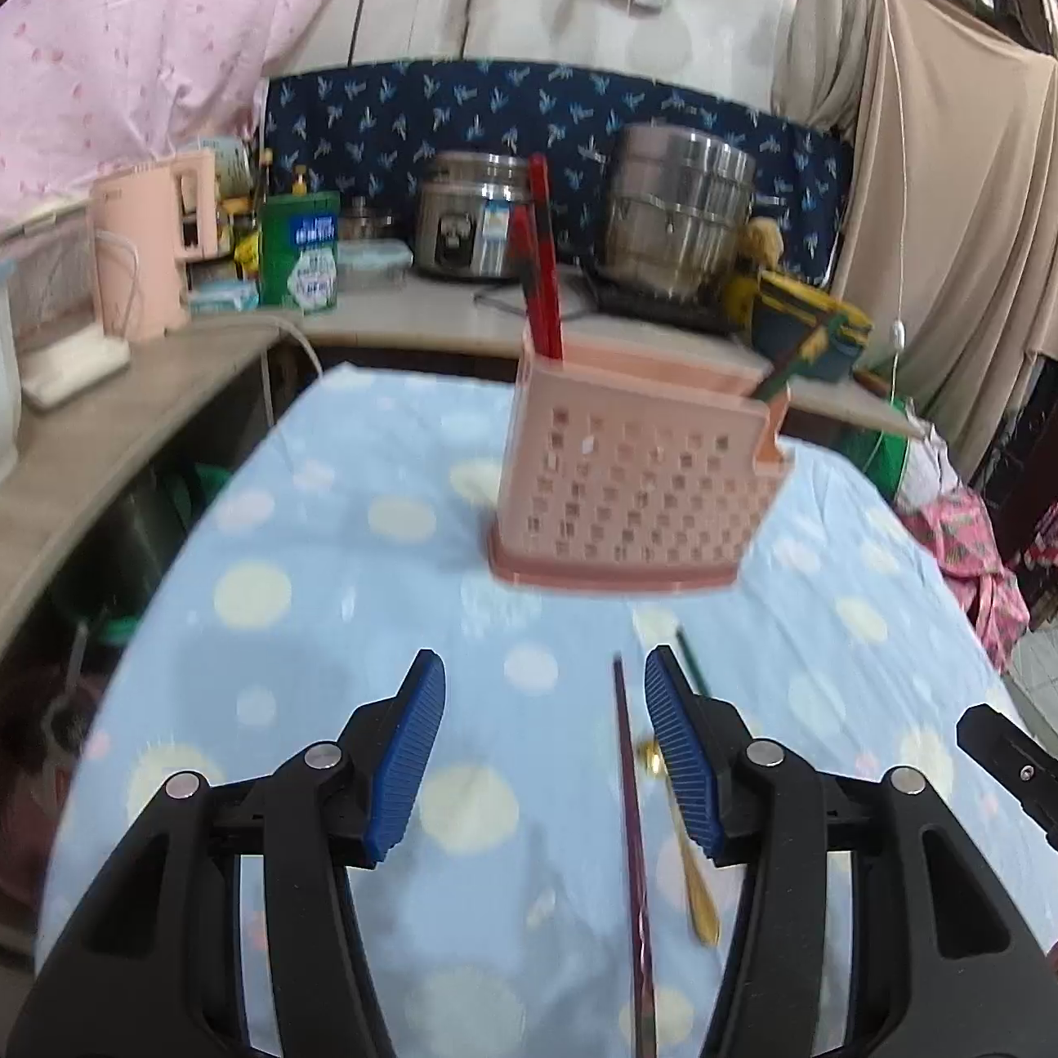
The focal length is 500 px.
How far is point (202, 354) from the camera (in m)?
0.443
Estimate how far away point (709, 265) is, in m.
0.772
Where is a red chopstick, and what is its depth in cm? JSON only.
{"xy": [538, 174], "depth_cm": 17.4}
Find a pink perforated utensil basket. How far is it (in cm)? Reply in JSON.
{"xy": [643, 477], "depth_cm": 28.0}
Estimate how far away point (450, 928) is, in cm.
15.7
